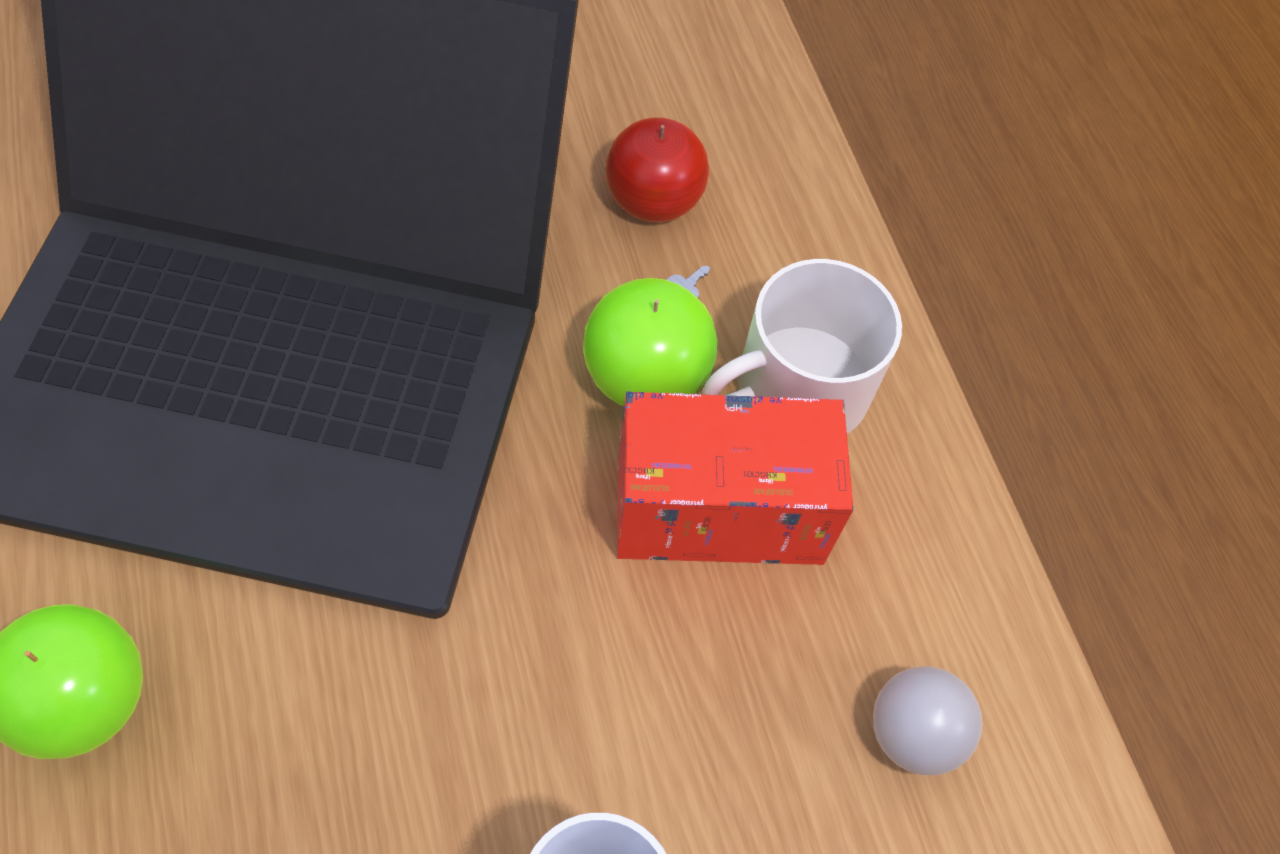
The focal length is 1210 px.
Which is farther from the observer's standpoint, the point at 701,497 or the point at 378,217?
the point at 378,217

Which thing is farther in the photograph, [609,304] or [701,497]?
[609,304]

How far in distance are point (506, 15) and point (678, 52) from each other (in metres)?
0.25

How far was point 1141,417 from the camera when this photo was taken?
1.86 m

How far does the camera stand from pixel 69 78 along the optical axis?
0.74 meters

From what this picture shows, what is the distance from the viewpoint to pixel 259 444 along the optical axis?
2.347 ft

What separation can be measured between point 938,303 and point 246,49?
4.630 feet

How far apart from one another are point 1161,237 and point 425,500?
169.8cm

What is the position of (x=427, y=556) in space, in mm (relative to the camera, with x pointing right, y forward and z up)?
(-121, 689, -74)

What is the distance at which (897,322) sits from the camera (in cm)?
71.2

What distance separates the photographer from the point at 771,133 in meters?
0.87

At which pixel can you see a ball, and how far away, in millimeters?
(927, 720), 620 millimeters

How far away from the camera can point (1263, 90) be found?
2.21m

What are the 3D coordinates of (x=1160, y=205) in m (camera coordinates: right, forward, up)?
(0.887, 2.064, 0.377)

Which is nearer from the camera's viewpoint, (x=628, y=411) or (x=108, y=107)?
(x=628, y=411)

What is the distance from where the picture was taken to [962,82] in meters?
2.17

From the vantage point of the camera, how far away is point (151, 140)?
2.464 ft

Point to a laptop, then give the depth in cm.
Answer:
(284, 283), 77.0 cm

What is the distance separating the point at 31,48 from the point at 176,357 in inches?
11.82
